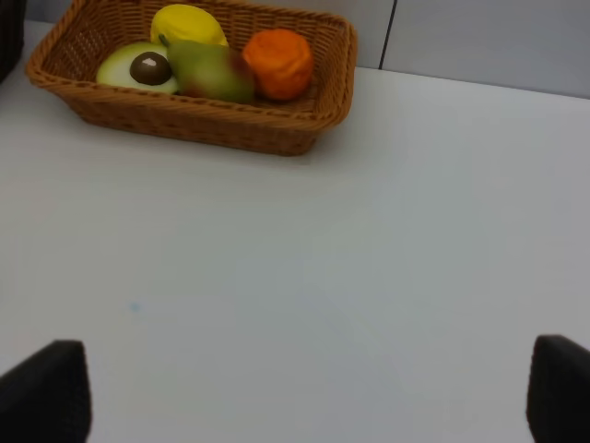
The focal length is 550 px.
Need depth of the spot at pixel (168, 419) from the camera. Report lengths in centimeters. 36.9 cm
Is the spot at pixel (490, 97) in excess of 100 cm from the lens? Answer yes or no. No
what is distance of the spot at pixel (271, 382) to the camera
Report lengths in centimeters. 39.2 cm
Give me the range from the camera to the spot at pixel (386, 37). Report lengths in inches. 25.2 in
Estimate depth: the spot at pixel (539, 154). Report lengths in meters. 0.588 m
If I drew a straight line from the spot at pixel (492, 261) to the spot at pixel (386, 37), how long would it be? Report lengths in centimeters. 29.9 cm
